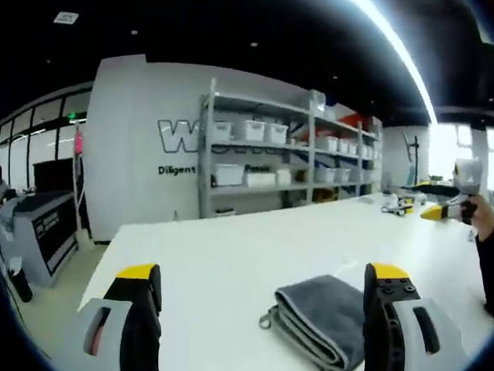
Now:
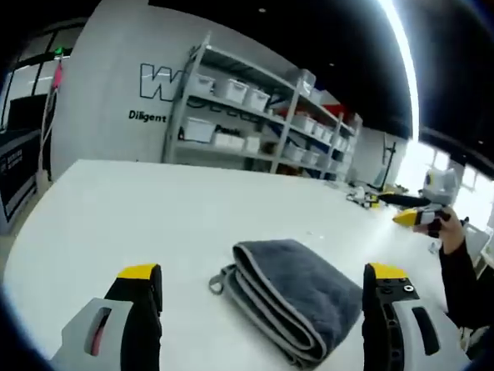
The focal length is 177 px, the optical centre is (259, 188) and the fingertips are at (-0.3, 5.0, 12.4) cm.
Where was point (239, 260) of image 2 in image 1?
[280, 301]
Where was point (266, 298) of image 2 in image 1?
[302, 327]
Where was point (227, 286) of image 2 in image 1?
[274, 322]
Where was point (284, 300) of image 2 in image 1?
[315, 328]
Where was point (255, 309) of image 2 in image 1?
[295, 337]
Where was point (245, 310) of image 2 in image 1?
[288, 339]
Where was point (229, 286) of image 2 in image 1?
[275, 322]
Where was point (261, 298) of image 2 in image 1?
[298, 328]
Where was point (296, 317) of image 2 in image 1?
[324, 339]
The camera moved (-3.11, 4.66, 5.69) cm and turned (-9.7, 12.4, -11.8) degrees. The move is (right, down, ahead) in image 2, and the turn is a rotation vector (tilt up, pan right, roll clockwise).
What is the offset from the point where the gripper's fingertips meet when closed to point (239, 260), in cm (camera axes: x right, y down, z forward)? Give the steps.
Match in image 1: (280, 301)
Lens distortion: large, but it mostly cancels out here
Without the rotation = (280, 301) rotated by (9.7, -12.4, 11.8) degrees = (223, 262)
Disparity in x = 223 - 239 = -16 px
Pixels from centre = 223 - 259 = -36 px
Depth = (focal length * move right - pixels from centre * move ahead) / disparity = (177 * (-3.11) - (-36) * 5.69) / (-16) = (-550.47 - (-204.84)) / (-16) = -345.63 / (-16) = 21.6 cm
Right of the camera ≈ -2.6 cm
Down from the camera ≈ 9.3 cm
From the fingertips = (right, down, depth) - fingertips = (-2.6, 9.3, 21.6) - (-0.3, 5.0, 12.4) = (-2.3, 4.3, 9.2) cm
If I closed now, would that point be between the fingertips? no
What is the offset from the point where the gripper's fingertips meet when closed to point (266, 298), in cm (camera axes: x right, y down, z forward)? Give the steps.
Match in image 1: (302, 327)
Lens distortion: too large to triangulate
Estimated depth ≈ 17.4 cm
Right of the camera ≈ 0.8 cm
Down from the camera ≈ 12.5 cm
From the fingertips = (right, down, depth) - fingertips = (0.8, 12.5, 17.4) - (-0.3, 5.0, 12.4) = (1.1, 7.5, 5.0) cm
If I closed now, would that point be between the fingertips? no
